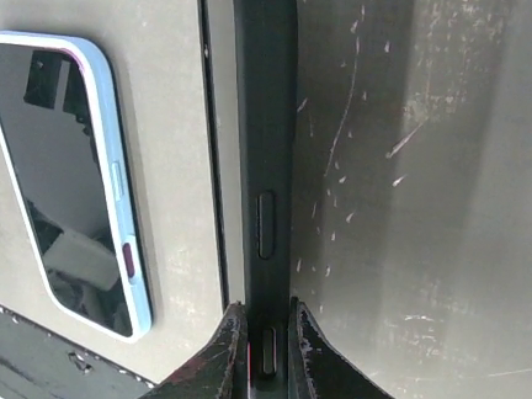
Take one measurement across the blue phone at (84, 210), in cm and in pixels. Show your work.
Actual size ≈ 15.2 cm
Opposite edges: (34, 33), (121, 338)
Size in the image = √((121 − 34)² + (338 − 33)²) = 317 px
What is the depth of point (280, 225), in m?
0.129
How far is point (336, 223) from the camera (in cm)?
17.1
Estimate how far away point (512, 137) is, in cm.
13.0
